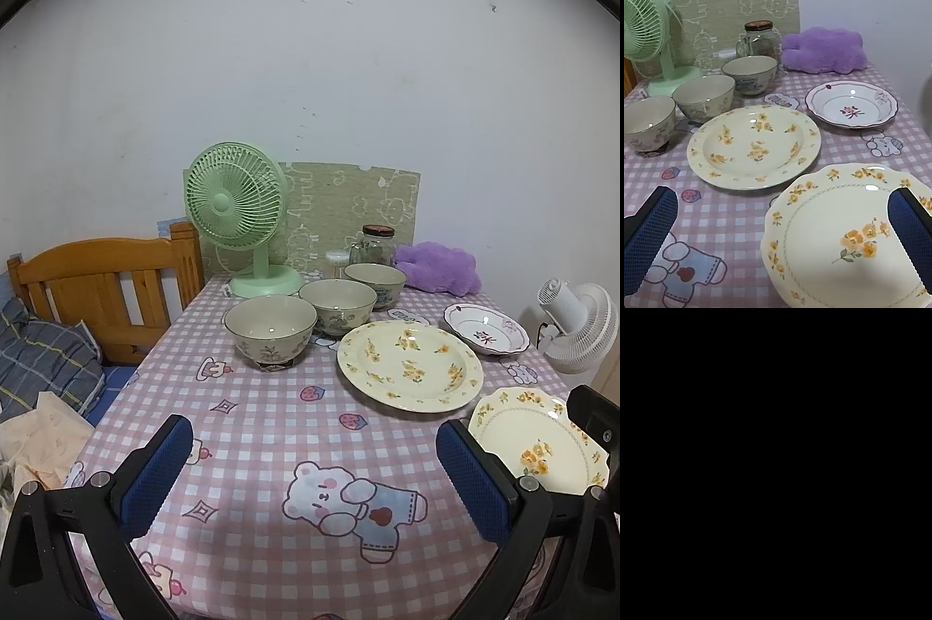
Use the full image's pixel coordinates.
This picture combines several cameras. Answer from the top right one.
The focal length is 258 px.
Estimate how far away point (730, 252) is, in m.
0.264
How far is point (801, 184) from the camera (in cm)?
30.8
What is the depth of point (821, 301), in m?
0.196
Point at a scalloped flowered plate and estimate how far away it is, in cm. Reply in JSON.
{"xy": [857, 243], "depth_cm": 25.9}
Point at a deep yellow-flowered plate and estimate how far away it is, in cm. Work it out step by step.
Position in the image: (754, 145)
Opposite edges: (687, 159), (821, 137)
Size in pixels = √((821 − 687)² + (159 − 137)²) = 136 px
Physical size ≈ 20.3 cm
Distance = focal length × physical size ÷ size in pixels = 258 × 20.3 ÷ 136 = 38.5 cm
